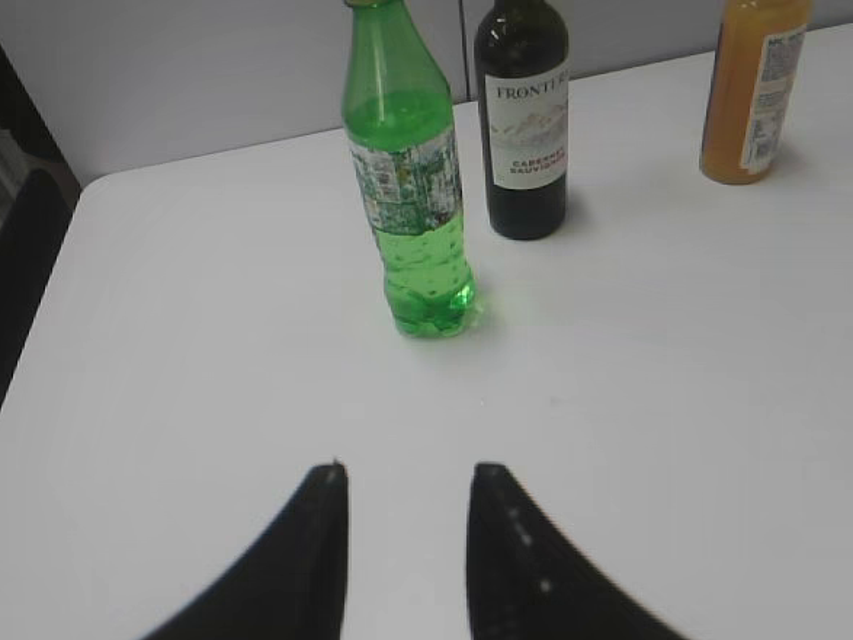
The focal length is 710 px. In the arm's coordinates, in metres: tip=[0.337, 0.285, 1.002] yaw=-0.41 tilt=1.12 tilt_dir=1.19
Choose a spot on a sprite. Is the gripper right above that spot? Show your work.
Sprite: at (411, 189)
Going straight down, the gripper lands: below the picture
Offset right in the picture ~ -0.001 m
Offset up in the picture ~ 0.276 m
Picture right, in the arm's axes = (cos(yaw), sin(yaw)) = (cos(-0.41), sin(-0.41)) = (0.917, -0.399)
Picture up, in the arm's axes = (-sin(yaw), cos(yaw)) = (0.399, 0.917)
Move = offset right * picture right + offset up * picture up = -0.001 * (0.917, -0.399) + 0.276 * (0.399, 0.917) = (0.109, 0.253) m
Target = tip + move = (0.337, 0.285) + (0.109, 0.253) = (0.446, 0.538) m
Length of the move = sqrt(0.109**2 + 0.253**2) = 0.275 m
Lined up (within 0.02 m)? 0.275 >= 0.02, so no
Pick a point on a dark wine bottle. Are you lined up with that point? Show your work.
Dark wine bottle: at (525, 124)
Going straight down, the gripper lands: below the picture
Offset right in the picture ~ 0.074 m
Offset up in the picture ~ 0.368 m
Picture right, in the arm's axes = (cos(yaw), sin(yaw)) = (cos(-0.41), sin(-0.41)) = (0.917, -0.399)
Picture up, in the arm's axes = (-sin(yaw), cos(yaw)) = (0.399, 0.917)
Move = offset right * picture right + offset up * picture up = 0.074 * (0.917, -0.399) + 0.368 * (0.399, 0.917) = (0.215, 0.308) m
Target = tip + move = (0.337, 0.285) + (0.215, 0.308) = (0.552, 0.593) m
Length of the move = sqrt(0.215**2 + 0.308**2) = 0.376 m
Lined up (within 0.02 m)? 0.376 >= 0.02, so no
